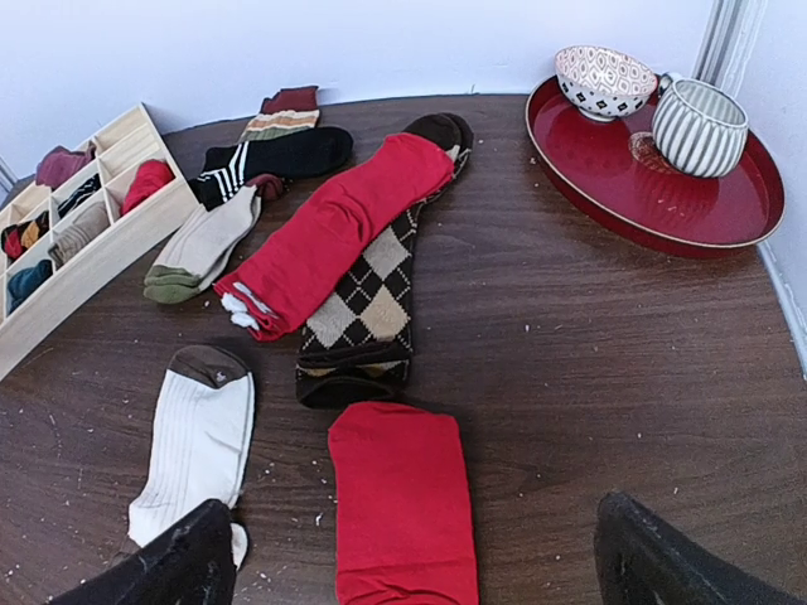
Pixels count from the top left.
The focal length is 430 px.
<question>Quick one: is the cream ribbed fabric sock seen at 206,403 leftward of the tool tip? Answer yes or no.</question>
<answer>Yes.</answer>
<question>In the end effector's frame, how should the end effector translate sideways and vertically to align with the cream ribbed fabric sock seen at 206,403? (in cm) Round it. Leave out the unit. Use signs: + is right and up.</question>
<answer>-15, -9</answer>
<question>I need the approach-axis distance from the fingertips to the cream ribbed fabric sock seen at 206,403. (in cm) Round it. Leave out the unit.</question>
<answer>17</answer>
